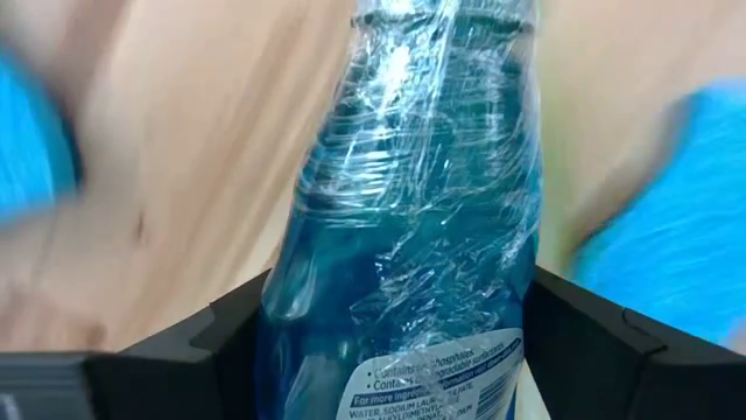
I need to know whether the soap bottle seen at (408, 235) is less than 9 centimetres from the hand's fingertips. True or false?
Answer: true
